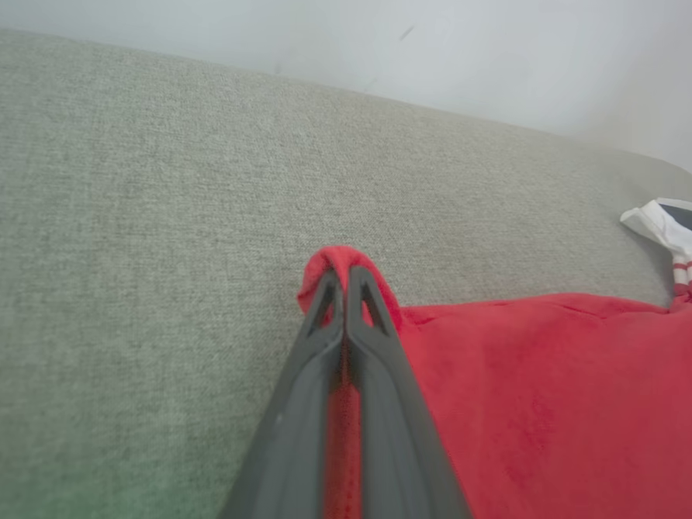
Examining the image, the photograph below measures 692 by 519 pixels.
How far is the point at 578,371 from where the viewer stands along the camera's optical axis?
0.15 meters

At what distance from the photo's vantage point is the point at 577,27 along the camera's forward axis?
17.37 inches

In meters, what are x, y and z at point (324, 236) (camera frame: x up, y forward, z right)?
(0.009, 0.149, -0.008)

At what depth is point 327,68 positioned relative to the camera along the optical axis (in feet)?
1.28

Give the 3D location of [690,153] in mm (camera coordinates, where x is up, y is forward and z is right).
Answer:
(212, 731, 686)

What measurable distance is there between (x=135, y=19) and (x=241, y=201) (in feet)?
0.89

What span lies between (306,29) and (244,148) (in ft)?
0.82

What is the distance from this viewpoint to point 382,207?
0.18 meters

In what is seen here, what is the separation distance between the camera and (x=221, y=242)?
5.08 inches

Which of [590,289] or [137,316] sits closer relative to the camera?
[137,316]

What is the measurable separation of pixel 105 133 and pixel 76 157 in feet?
0.06

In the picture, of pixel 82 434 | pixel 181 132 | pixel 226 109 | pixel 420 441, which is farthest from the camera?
pixel 226 109

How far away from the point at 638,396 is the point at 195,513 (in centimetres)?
16.6

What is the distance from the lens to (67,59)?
16.8 centimetres

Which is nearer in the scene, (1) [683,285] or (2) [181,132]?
(2) [181,132]

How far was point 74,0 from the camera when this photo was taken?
11.03 inches

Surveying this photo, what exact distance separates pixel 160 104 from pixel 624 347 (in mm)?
235

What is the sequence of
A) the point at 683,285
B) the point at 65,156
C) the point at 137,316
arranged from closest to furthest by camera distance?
the point at 137,316 < the point at 65,156 < the point at 683,285

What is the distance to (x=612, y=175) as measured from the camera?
13.05 inches

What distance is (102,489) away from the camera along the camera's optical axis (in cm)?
7.7

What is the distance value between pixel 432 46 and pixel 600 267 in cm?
30.6

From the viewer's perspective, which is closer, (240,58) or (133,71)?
(133,71)

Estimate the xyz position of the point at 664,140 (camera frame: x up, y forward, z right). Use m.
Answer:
(0.217, 0.671, 0.578)
